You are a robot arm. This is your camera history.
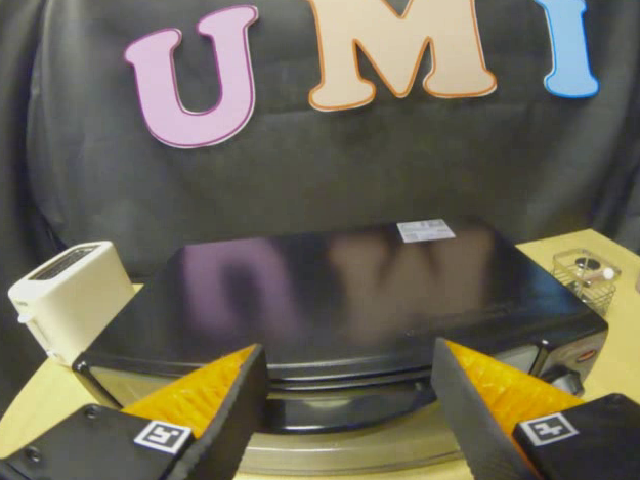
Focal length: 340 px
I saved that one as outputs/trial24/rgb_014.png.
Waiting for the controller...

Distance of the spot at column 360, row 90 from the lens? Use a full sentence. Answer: Judging by eye, the spot at column 360, row 90 is 0.520 meters from the camera.
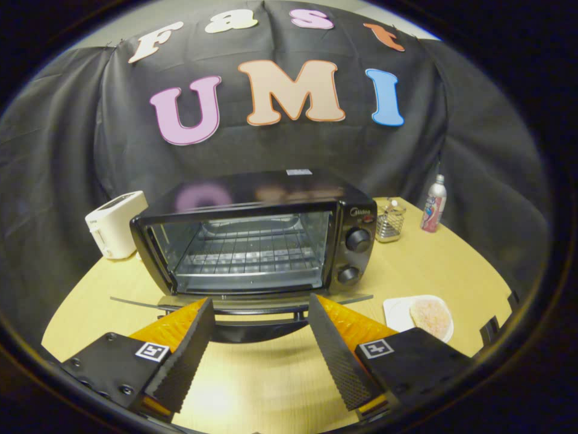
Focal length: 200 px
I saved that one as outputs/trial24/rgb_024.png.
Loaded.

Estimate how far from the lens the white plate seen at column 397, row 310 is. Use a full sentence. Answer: Measured from the camera, the white plate seen at column 397, row 310 is 0.255 meters away.
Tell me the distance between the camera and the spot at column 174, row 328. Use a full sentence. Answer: The spot at column 174, row 328 is at a depth of 0.079 meters.
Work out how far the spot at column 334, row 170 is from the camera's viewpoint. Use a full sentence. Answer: The estimated depth of the spot at column 334, row 170 from the camera is 0.716 meters.
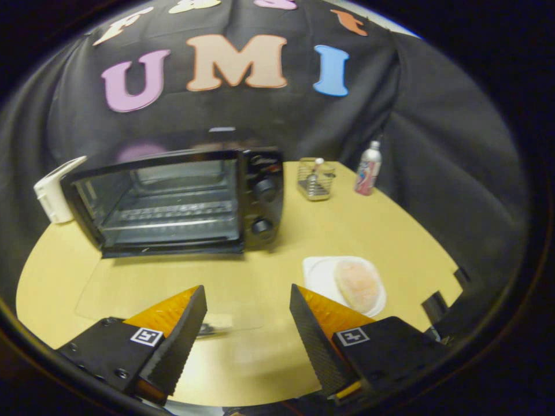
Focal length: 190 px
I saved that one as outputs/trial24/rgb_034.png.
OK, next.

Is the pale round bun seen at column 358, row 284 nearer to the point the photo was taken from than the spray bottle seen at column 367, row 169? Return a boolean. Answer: true
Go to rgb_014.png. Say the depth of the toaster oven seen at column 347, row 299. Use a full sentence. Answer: The toaster oven seen at column 347, row 299 is at a depth of 0.201 meters.
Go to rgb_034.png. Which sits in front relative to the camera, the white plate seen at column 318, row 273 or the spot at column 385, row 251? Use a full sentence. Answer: Looking at the white plate seen at column 318, row 273 and the spot at column 385, row 251, what sits nearer the lens is the white plate seen at column 318, row 273.
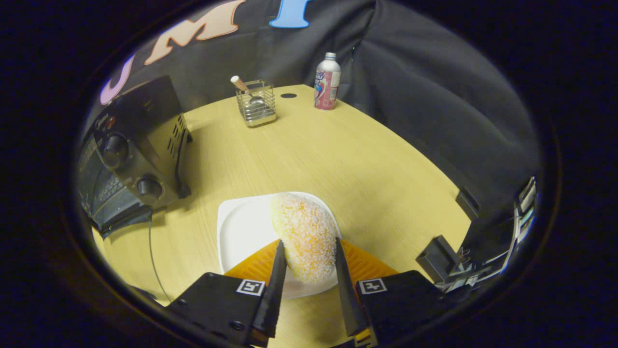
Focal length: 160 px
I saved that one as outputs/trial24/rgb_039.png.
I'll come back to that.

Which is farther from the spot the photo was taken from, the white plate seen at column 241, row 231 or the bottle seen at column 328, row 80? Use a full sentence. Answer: Comparing the white plate seen at column 241, row 231 with the bottle seen at column 328, row 80, the object at greater depth is the bottle.
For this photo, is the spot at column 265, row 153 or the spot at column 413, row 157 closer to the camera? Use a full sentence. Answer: Of the spot at column 265, row 153 and the spot at column 413, row 157, nearest the camera position is the spot at column 265, row 153.
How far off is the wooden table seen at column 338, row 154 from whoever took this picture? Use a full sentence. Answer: The depth of the wooden table seen at column 338, row 154 is 0.278 meters.
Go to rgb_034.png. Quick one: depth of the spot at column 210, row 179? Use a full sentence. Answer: The spot at column 210, row 179 is at a depth of 0.429 meters.
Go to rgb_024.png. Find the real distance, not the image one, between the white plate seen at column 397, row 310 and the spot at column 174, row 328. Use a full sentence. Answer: The spot at column 174, row 328 lies at a distance from the white plate seen at column 397, row 310 of about 0.320 meters.
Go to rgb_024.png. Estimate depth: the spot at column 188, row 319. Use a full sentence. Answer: The spot at column 188, row 319 lies at roughly 0.093 meters from the camera.
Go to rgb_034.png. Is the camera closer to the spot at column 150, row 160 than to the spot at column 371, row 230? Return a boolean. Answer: true
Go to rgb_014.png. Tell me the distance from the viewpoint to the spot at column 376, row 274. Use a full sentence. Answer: The z-distance from the camera to the spot at column 376, row 274 is 0.225 meters.
